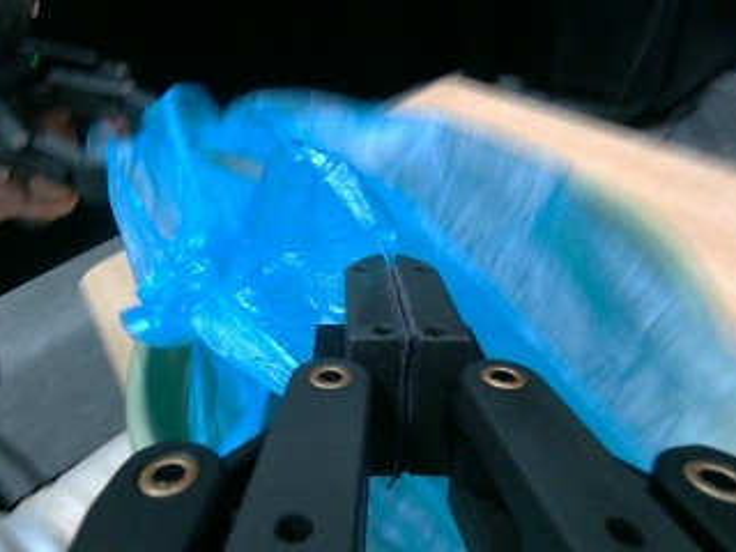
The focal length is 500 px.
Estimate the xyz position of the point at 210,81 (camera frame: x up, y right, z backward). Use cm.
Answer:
(45.9, -37.2, -115.5)

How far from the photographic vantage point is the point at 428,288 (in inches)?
3.79

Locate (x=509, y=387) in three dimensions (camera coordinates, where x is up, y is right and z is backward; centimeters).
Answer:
(-1.5, 2.0, -7.1)

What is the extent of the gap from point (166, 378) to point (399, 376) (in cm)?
14.3

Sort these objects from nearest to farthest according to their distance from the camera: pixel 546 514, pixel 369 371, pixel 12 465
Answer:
pixel 546 514 < pixel 369 371 < pixel 12 465

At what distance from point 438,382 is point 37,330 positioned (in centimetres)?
166.3

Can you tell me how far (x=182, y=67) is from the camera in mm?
1097

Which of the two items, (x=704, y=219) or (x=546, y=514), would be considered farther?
(x=704, y=219)

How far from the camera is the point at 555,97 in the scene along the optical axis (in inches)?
69.22

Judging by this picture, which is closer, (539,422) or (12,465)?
(539,422)

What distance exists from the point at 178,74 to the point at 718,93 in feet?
5.73

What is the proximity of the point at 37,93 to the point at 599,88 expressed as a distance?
1.69 m

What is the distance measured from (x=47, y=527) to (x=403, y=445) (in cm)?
43.1

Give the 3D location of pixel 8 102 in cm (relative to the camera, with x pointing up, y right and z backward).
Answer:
(9.4, -19.4, -25.6)

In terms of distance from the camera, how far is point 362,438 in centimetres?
6.0

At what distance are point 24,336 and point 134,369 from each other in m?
1.53

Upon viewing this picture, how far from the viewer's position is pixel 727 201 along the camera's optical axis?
490 mm

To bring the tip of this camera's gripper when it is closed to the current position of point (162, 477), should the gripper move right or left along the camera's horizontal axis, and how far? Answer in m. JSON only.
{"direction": "left", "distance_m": 0.026}

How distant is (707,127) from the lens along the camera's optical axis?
5.335 ft

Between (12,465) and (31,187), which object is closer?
(31,187)

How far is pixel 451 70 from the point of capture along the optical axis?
5.460 ft

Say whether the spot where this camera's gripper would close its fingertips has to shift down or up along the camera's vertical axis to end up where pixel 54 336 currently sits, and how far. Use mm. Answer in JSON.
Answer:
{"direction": "down", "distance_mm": 170}

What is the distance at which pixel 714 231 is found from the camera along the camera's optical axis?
0.47 metres

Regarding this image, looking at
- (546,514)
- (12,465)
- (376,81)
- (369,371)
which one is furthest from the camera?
(376,81)

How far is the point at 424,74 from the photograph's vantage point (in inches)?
62.74

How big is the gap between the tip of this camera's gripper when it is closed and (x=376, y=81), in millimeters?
1492

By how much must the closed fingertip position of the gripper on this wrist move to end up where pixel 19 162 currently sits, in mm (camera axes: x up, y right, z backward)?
(63, -173, -121)
